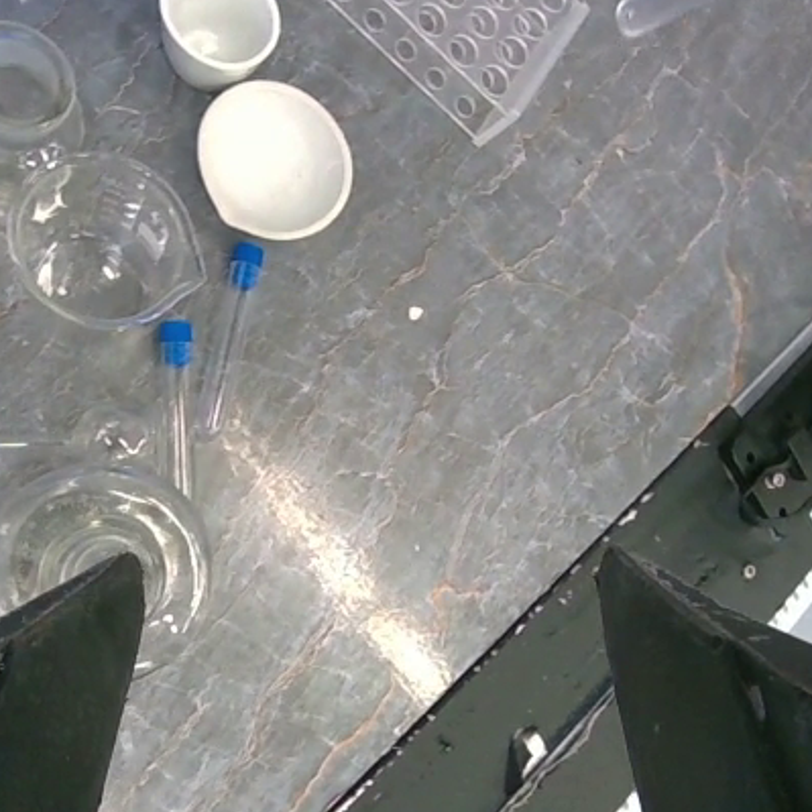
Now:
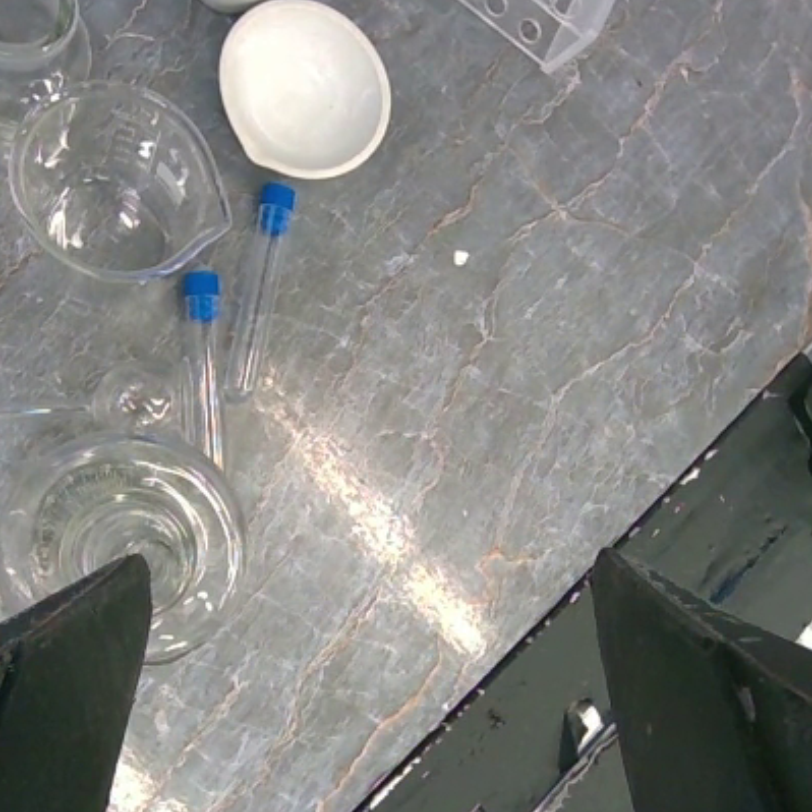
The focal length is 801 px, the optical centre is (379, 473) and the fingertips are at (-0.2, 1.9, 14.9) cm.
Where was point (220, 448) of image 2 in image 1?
[189, 482]
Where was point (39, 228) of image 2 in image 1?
[29, 278]
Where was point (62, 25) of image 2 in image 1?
[59, 104]
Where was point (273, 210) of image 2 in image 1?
[244, 267]
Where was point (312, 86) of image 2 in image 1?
[282, 157]
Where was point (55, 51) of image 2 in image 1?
[54, 126]
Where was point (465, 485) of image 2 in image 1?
[417, 522]
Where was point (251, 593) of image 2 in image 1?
[215, 619]
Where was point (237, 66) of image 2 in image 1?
[213, 138]
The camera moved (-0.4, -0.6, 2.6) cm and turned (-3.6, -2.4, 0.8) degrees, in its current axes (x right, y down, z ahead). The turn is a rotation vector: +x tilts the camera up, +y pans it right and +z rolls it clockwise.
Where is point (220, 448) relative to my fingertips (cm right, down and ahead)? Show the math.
Same point in image 1: (189, 482)
Lens distortion: small, but the parallax is too slight for a reliable depth
Depth ~ 30.9 cm
Right of the camera = (x - centre x) * depth / focal length = (220 - 379) * 30.9 / 801 = -6.1 cm
Down from the camera = (y - centre y) * depth / focal length = (448 - 473) * 30.9 / 801 = -1.0 cm
Offset = (right, down, depth) - fingertips = (-6.1, -1.0, 30.9) - (-0.2, 1.9, 14.9) = (-5.9, -2.9, 16.0) cm
Between the fingers? no
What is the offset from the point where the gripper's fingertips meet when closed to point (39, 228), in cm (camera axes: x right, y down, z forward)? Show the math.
Same point in image 1: (29, 278)
Lens distortion: small, but the parallax is too slight for a reliable depth
Depth ~ 25.5 cm
Right of the camera = (x - centre x) * depth / focal length = (39 - 379) * 25.5 / 801 = -10.8 cm
Down from the camera = (y - centre y) * depth / focal length = (228 - 473) * 25.5 / 801 = -7.8 cm
Offset = (right, down, depth) - fingertips = (-10.8, -7.8, 25.5) - (-0.2, 1.9, 14.9) = (-10.6, -9.7, 10.6) cm
Between the fingers? no
